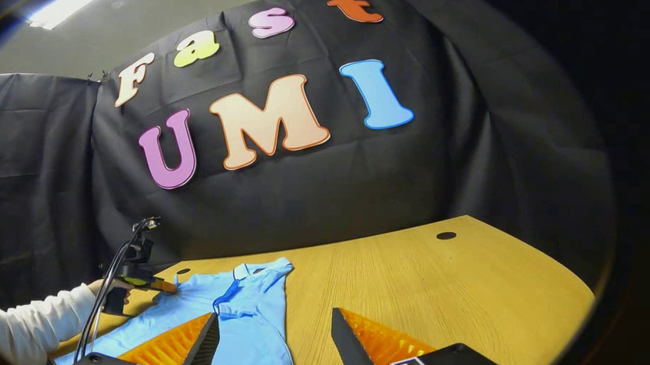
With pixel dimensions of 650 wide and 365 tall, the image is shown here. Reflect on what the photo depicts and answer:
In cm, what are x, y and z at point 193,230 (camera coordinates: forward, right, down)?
(72.1, -47.7, 19.0)

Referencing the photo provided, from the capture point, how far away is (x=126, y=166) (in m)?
0.705

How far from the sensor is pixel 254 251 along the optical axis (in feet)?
2.398

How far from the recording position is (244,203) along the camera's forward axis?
718 millimetres

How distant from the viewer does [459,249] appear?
0.450 m

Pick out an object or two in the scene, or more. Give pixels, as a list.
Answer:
- white sleeve (21,324)

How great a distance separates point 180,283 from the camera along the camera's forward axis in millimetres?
490

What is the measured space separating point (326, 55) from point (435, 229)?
747 mm

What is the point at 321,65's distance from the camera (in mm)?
723

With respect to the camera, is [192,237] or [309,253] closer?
[309,253]

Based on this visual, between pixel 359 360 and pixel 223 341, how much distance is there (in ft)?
0.992

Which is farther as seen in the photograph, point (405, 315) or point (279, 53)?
point (279, 53)

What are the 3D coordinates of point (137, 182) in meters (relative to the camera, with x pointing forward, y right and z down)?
(0.711, -0.752, -0.031)

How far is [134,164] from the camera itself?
717 mm

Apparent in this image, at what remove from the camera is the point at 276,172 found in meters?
0.711

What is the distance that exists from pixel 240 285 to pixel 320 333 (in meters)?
0.273

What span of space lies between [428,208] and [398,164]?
18.5 centimetres

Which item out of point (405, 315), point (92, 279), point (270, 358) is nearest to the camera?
point (270, 358)
